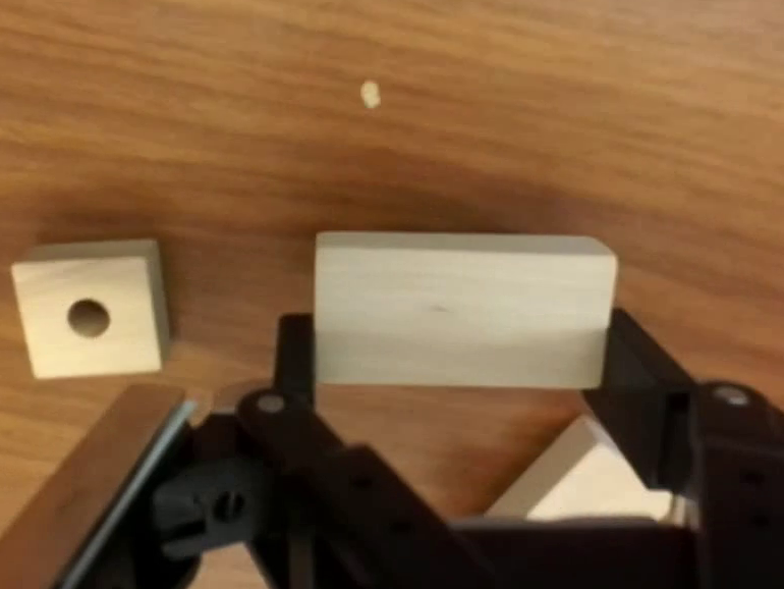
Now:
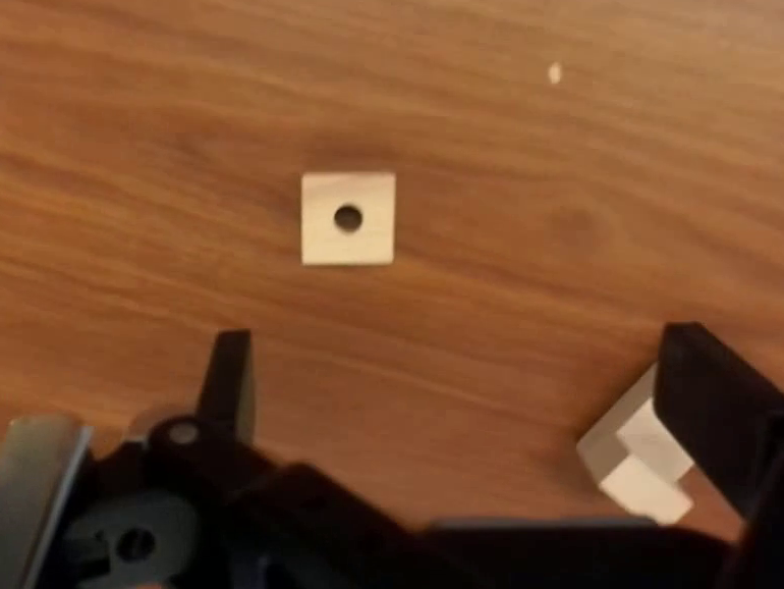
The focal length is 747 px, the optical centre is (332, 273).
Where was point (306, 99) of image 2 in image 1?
[18, 147]
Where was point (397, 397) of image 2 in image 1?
hidden
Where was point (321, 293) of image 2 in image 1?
[84, 400]
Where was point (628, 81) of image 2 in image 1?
[475, 99]
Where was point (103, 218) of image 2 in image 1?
out of view
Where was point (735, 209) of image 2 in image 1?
[631, 265]
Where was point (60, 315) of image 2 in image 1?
out of view
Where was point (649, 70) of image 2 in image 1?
[503, 83]
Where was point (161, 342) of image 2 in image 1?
out of view
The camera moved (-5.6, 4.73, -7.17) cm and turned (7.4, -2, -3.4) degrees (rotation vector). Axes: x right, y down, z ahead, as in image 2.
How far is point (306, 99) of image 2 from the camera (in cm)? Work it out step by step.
Match in image 1: (18, 147)
Lens distortion: small
Without the rotation = (18, 147) rotated by (-7.4, 2, 3.4) degrees = (58, 229)
Shift in x = 58 - 306 = -248 px
Pixels from centre = 58 - 332 = -274 px
Depth = (focal length * move right - pixels from centre * move ahead) / shift = (747 * (-5.6) - (-274) * (-7.17)) / (-248) = (-4183.2 - 1964.58) / (-248) = -6147.78 / (-248) = 24.8 cm
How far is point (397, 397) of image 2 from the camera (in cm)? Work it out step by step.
Match in image 1: hidden, so can't triangulate
Depth: about 26.9 cm
